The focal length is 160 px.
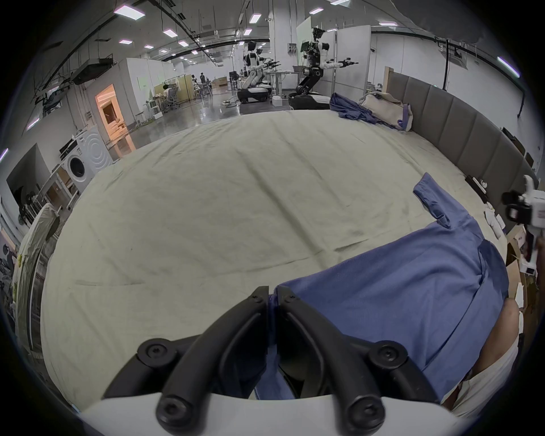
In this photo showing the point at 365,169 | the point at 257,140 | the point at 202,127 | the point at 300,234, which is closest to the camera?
the point at 300,234

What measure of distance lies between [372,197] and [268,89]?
4199mm

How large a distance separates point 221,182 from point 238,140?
232 mm

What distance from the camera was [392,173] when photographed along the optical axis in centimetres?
34.4

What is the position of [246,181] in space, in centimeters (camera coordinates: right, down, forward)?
(-5.6, -7.9, 33.1)

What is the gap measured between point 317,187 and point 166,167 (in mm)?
444

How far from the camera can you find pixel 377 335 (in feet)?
0.408

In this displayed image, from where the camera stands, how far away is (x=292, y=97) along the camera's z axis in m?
2.059

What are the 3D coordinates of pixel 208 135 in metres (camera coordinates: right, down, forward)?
(-0.255, -0.329, 0.552)

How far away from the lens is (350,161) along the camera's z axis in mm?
376

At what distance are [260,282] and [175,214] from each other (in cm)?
21.5

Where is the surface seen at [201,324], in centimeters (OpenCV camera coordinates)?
(-8.8, 13.1, 15.9)

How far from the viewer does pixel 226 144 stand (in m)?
0.471

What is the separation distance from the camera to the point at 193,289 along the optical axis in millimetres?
188

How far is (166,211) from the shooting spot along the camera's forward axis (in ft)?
0.945

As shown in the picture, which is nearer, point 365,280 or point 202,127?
point 365,280

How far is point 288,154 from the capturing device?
40.3 centimetres

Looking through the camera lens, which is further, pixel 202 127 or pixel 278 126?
pixel 202 127

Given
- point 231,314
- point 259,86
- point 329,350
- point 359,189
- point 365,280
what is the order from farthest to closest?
point 259,86
point 359,189
point 365,280
point 231,314
point 329,350

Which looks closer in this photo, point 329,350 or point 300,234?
point 329,350

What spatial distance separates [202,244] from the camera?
235mm

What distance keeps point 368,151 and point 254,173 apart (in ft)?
1.191

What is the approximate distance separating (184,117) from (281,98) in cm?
243.1
